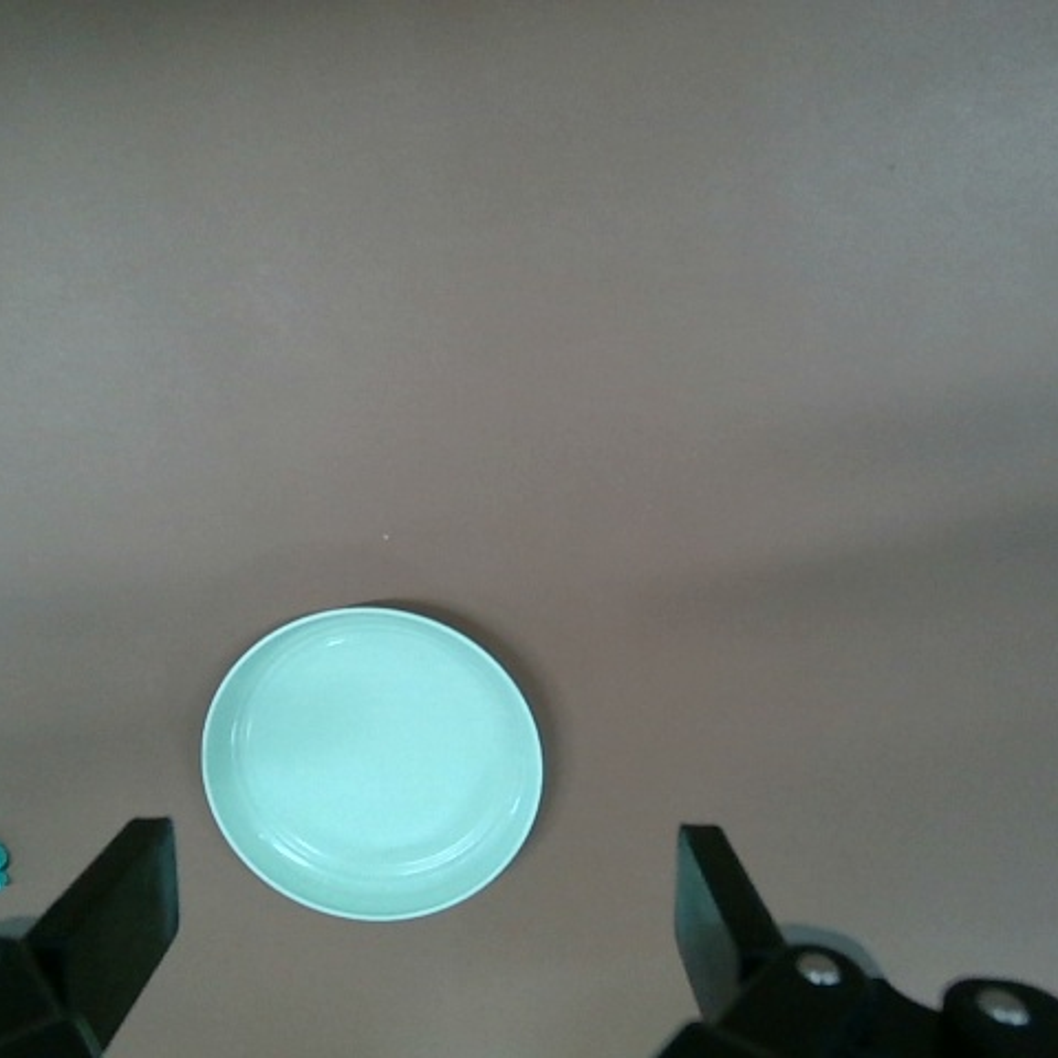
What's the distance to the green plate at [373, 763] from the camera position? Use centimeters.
Maybe 51.2 cm.
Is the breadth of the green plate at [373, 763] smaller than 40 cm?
Yes.
